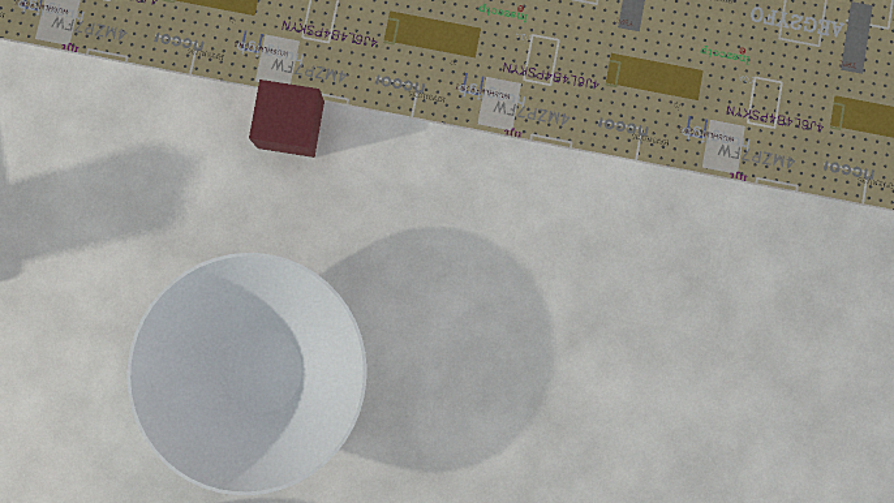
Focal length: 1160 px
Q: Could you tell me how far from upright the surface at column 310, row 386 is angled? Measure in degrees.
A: around 41°
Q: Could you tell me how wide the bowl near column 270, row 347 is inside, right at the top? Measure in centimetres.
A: around 17 cm
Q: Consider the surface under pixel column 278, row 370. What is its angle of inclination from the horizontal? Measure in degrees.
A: around 0°
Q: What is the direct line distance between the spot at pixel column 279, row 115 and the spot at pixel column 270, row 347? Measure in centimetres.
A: around 18 cm
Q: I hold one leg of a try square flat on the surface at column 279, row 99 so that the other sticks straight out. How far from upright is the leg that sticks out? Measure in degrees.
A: around 0°
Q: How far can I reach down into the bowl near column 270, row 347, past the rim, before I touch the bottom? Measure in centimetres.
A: around 7 cm
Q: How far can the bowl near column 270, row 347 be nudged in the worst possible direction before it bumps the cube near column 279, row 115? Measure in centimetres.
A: around 9 cm
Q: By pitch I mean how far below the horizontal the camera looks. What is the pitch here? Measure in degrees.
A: around 85°
